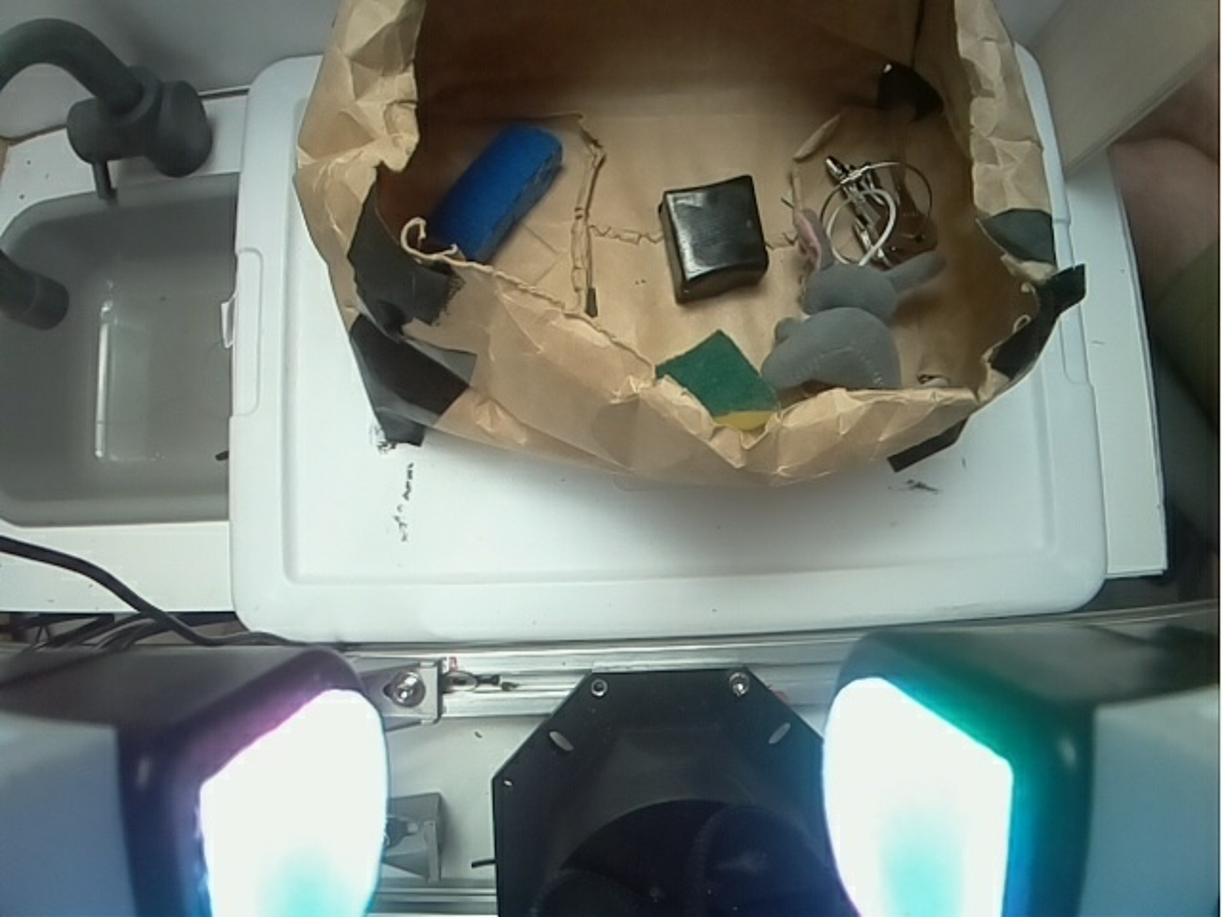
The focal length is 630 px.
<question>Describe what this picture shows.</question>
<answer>An open brown paper bag patched with black tape lies on a white plastic lid beside a grey sink, with a few items inside it including a blue object, a shiny black block, a green and yellow sponge and a grey plush toy, while two brightly lit gripper fingers show at the bottom.</answer>
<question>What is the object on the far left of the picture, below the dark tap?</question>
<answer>It is a grey sink basin.</answer>
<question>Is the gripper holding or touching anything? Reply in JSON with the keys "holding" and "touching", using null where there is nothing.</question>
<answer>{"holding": null, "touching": null}</answer>
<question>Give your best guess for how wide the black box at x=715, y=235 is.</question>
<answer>4.3 cm.</answer>
